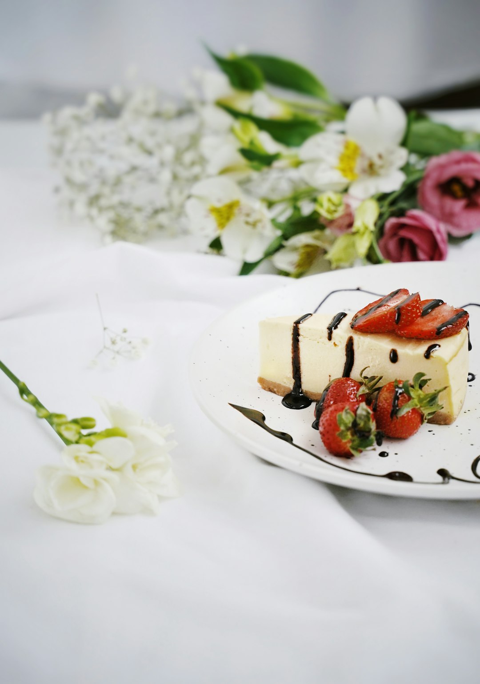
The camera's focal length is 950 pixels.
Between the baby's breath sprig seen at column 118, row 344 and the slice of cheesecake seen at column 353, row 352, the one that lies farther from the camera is the baby's breath sprig.
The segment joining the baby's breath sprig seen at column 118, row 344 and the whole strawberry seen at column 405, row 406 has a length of 22.2 centimeters.
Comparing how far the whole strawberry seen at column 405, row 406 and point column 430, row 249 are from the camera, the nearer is the whole strawberry seen at column 405, row 406.
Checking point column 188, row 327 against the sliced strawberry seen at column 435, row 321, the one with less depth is the sliced strawberry seen at column 435, row 321.
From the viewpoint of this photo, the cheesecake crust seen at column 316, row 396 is 52.0 centimeters away.
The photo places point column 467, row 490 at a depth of 41.1 centimeters.
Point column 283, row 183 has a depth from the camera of 74.9 centimeters.
